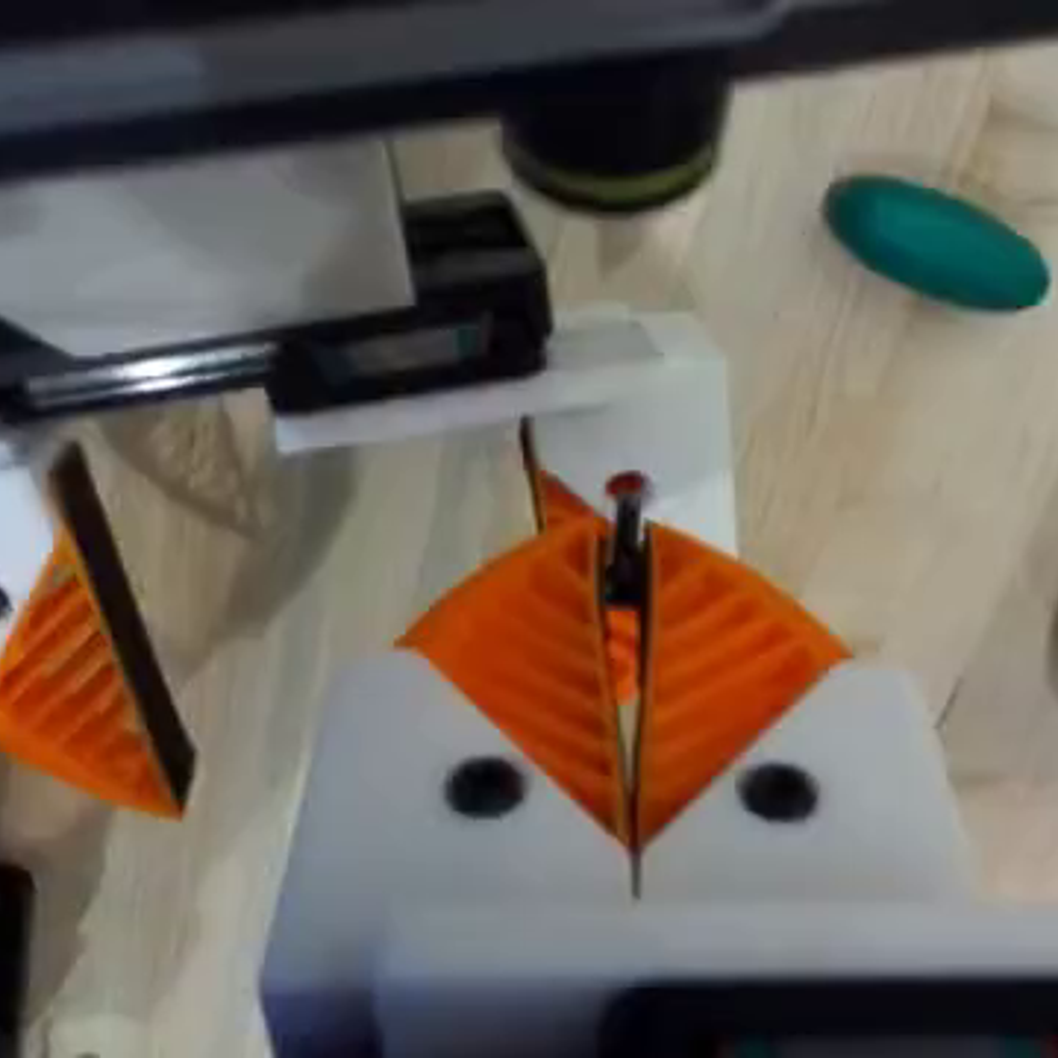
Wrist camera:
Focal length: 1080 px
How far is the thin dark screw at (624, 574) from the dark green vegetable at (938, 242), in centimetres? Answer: around 23.9 centimetres
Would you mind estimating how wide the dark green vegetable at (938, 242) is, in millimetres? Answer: around 34 millimetres
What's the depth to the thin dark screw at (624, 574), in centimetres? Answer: around 18.8 centimetres
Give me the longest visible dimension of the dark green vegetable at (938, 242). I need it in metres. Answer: around 0.089 metres
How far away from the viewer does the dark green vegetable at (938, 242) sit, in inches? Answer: around 14.6 inches
